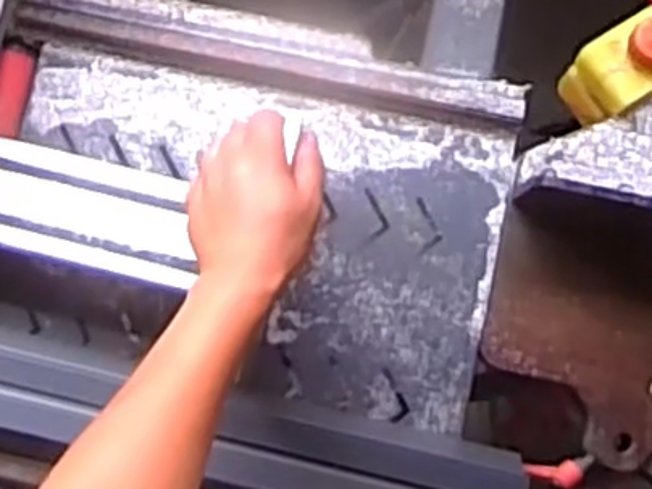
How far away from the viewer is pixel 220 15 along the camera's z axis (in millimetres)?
874

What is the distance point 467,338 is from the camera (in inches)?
32.62

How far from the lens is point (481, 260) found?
0.837 m

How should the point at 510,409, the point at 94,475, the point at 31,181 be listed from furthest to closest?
the point at 510,409, the point at 31,181, the point at 94,475

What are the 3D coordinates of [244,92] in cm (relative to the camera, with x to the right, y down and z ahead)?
(-6.8, -12.6, 85.6)

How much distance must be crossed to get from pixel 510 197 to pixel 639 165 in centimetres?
10.5

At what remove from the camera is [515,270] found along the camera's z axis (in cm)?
83.0

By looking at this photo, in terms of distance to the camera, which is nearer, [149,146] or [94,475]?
[94,475]

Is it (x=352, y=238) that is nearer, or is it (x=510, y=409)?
(x=352, y=238)

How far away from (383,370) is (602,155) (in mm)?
245

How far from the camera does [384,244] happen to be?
84.1 cm

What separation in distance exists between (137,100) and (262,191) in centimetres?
25.3

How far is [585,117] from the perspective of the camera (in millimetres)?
895

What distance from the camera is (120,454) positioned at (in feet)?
1.740

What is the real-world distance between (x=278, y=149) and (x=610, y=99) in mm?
324

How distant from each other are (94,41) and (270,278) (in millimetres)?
340

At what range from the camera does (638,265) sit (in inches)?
32.90

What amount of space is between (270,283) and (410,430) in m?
0.246

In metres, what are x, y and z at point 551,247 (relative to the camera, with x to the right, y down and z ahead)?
(0.178, 0.002, 0.834)

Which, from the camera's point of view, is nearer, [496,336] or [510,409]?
[496,336]

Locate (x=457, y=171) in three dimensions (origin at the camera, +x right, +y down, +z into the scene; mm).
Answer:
(106, -59, 846)

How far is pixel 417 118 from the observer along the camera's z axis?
85.0 centimetres

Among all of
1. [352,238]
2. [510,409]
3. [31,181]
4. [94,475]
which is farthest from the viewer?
[510,409]
